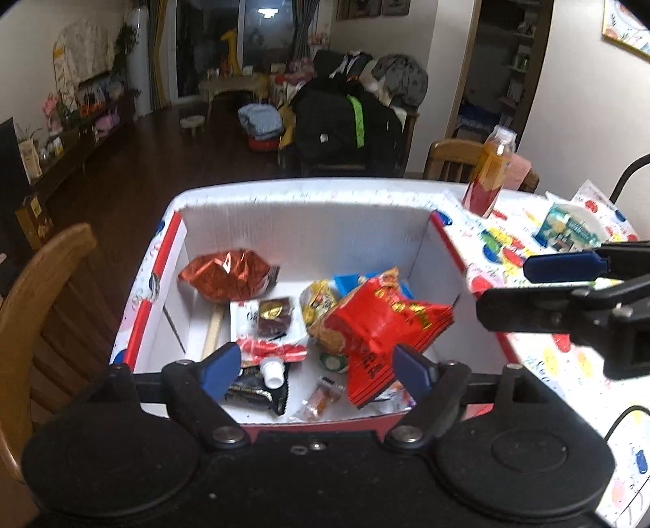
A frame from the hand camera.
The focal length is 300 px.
To drag the yellow packet near <320, 300> away from the green packet near <569, 231>, should I pull it rightward in the picture? Answer: no
Scanning the image column by column from right to left, which do you reach first, the green packet near <569, 231> or the white cap near <272, 367>? Answer: the green packet
Counting pixel rows from the top of the image, which of the white cap near <272, 367> or the green packet near <569, 231> has the lower row index? Answer: the green packet
